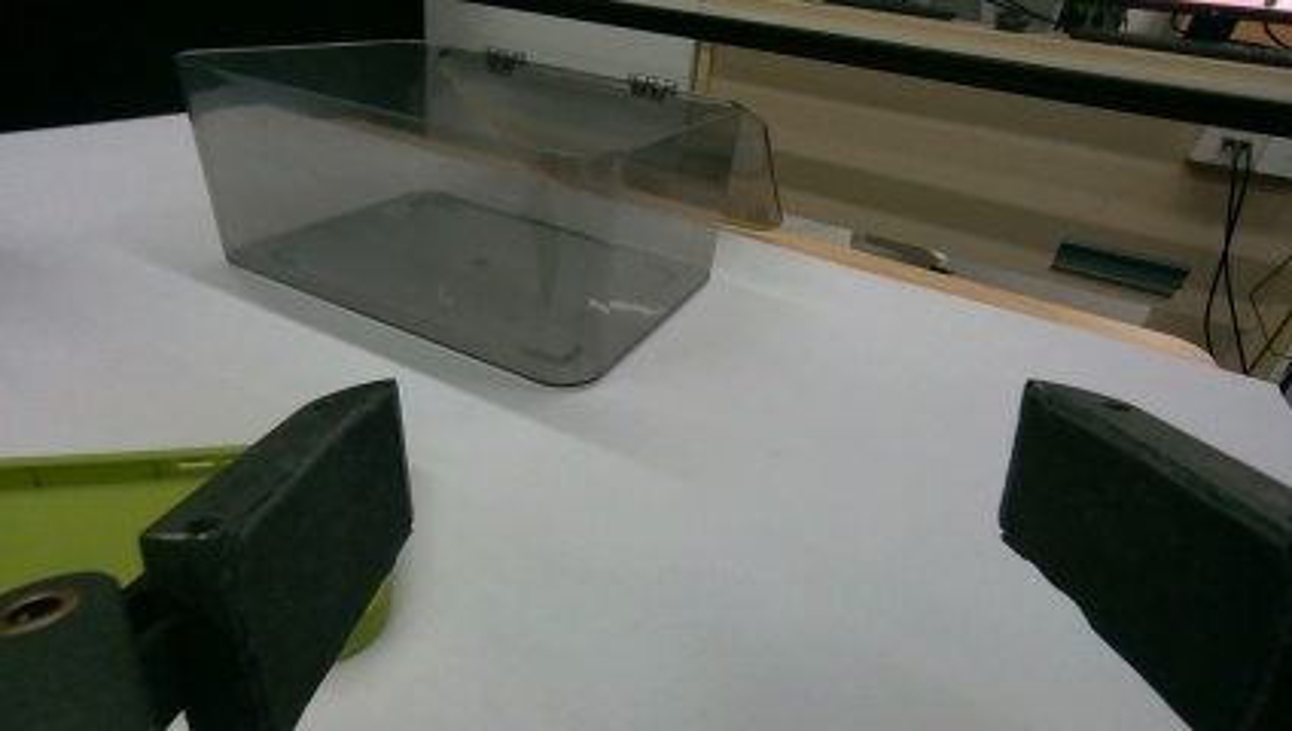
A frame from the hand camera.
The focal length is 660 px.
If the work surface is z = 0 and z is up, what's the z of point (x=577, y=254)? 60mm
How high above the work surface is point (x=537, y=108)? 72mm
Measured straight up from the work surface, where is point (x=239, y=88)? 92mm
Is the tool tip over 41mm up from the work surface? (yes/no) Yes
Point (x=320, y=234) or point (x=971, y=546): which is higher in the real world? Point (x=320, y=234)
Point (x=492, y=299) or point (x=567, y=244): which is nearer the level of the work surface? Point (x=492, y=299)
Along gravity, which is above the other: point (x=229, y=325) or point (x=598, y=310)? Point (x=598, y=310)
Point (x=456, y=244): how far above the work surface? 52mm
